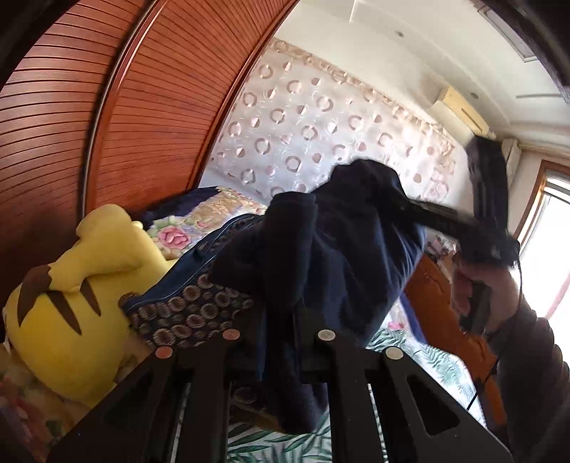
The spot seen at (x=434, y=295) or the spot seen at (x=192, y=313): which one is farther away from the camera?
spot seen at (x=434, y=295)
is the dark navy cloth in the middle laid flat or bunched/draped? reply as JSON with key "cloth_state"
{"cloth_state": "bunched/draped"}
Can you tell how far the spot at pixel (x=280, y=177) is from the camera? [m] Leave out the unit.
1.85
Find the distance between the spot at pixel (x=427, y=292) and the spot seen at (x=434, y=295). [m] Leave out the unit.
0.10
Give me the depth of the spot at pixel (x=216, y=124). [m] Leave out the unit.
0.91
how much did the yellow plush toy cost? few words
Can't tell from the photo.
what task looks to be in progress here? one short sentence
Someone with a hand-held device seems to be handling dark cloth on a bed, maybe to fold or tidy it.
